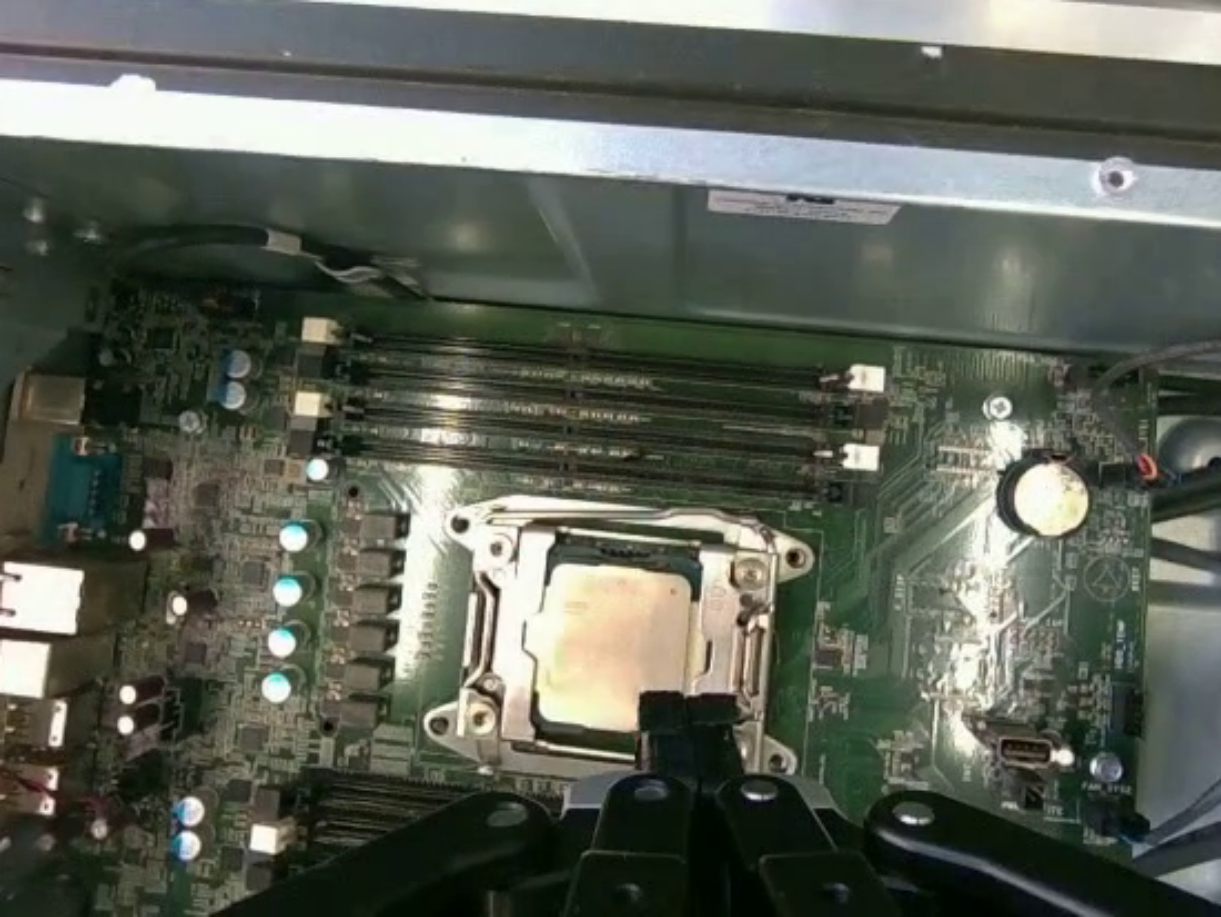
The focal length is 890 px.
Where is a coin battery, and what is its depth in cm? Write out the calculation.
Pixel: (1044, 494)
Edge pixels: (998, 486), (1091, 505)
Size in pixels = sqrt((1091 - 998)**2 + (505 - 486)**2) = 95 px
Real size ~ 2.4 cm
Distance = focal length * real size / size in pixels = 890 * 2.4 / 95 = 22.5 cm
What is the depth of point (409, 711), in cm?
24.5
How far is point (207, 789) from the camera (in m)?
0.24
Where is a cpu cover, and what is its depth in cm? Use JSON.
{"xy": [507, 598], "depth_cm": 24.0}
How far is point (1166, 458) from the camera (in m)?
0.26
